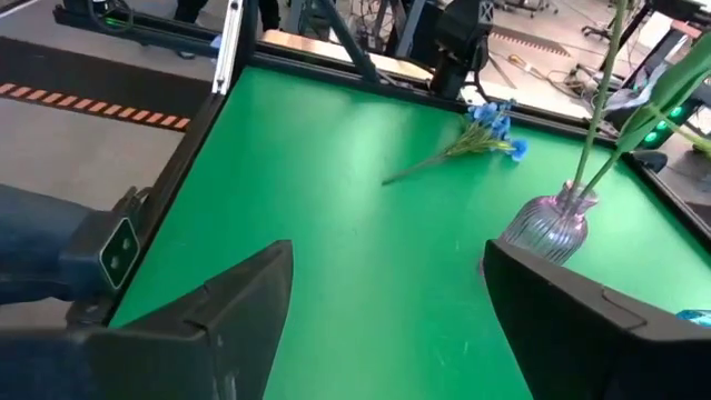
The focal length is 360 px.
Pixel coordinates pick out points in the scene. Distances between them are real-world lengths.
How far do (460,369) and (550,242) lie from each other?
137 mm

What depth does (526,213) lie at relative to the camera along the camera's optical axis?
33.0cm

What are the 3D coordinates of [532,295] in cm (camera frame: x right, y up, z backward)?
(4.1, -2.2, -8.2)

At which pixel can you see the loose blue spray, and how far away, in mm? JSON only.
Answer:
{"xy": [487, 127], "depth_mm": 587}

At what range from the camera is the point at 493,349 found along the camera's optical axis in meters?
0.33

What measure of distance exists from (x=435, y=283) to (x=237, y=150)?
0.28 meters

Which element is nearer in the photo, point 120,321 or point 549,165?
point 120,321

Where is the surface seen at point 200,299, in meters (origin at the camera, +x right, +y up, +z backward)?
(-0.029, -0.019, -0.068)

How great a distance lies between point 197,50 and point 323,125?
0.27m

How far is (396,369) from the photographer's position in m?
0.29

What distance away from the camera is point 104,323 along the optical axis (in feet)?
0.85

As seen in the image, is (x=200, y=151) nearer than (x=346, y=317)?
No

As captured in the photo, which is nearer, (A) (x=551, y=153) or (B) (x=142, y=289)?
(B) (x=142, y=289)

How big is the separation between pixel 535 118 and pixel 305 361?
638mm

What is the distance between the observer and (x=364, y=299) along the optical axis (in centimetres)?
33.4

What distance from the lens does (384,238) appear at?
39.6 centimetres

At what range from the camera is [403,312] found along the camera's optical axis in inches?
13.08

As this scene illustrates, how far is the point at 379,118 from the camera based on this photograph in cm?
58.8
